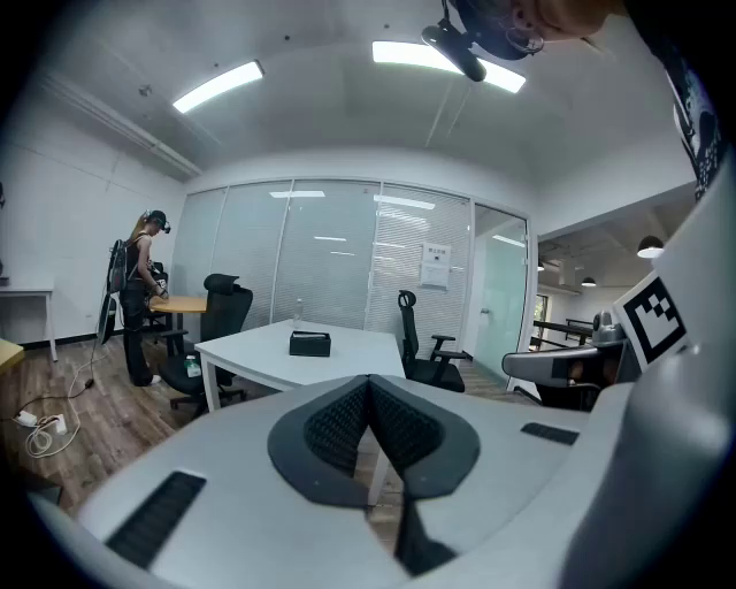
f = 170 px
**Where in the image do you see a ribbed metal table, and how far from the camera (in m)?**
Not in view

